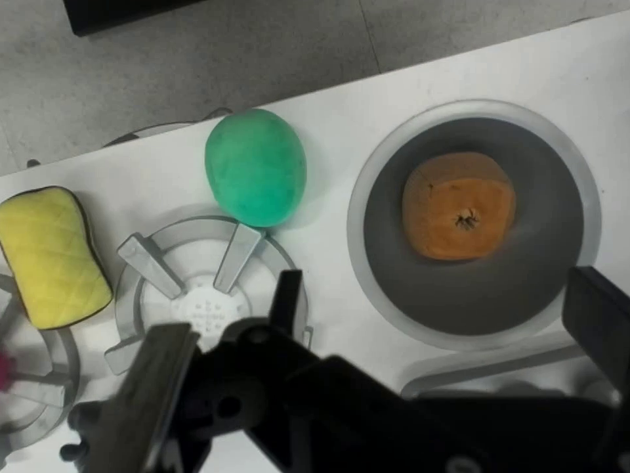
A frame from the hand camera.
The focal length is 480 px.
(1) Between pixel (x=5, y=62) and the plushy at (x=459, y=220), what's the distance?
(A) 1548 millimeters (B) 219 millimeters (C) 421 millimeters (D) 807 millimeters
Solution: (D)
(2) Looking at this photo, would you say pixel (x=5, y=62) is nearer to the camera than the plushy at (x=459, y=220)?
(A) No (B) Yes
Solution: (A)
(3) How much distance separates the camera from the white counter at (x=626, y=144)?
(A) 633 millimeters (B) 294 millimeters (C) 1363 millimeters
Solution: (B)
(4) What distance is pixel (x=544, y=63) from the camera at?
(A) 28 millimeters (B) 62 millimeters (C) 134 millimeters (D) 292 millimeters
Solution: (D)
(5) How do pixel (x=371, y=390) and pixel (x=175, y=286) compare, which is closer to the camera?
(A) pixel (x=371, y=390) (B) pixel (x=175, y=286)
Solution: (A)
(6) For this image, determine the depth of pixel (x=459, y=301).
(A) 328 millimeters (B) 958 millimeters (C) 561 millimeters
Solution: (A)
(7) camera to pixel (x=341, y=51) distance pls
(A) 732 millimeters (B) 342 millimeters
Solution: (A)
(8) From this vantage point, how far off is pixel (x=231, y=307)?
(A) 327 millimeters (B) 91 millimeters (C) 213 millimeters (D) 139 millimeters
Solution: (A)
